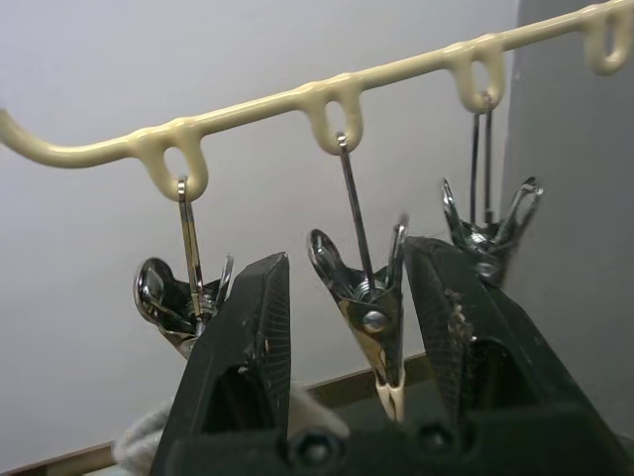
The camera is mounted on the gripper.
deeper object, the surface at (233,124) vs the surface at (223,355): The surface at (233,124).
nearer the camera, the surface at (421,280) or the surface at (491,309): The surface at (491,309).
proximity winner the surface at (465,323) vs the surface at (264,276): The surface at (465,323).
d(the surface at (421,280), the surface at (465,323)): 25 millimetres.
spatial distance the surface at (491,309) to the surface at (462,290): 7 millimetres.
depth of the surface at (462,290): 75 millimetres.
